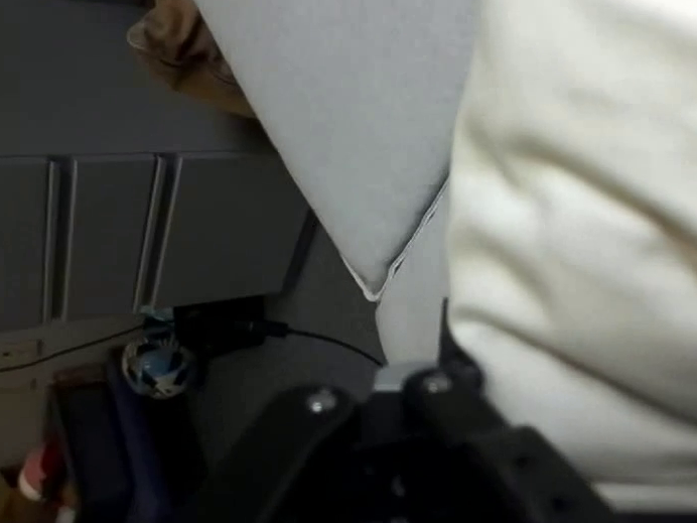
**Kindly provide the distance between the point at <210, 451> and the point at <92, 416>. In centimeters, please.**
approximately 42.7 centimeters

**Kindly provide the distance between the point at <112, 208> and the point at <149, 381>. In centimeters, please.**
approximately 101.0 centimeters

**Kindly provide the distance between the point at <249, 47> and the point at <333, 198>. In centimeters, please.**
approximately 19.4 centimeters

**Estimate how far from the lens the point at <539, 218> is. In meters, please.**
approximately 0.137 meters

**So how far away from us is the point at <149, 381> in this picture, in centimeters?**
approximately 222.9 centimeters

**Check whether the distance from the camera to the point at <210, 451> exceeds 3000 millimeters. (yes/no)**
no

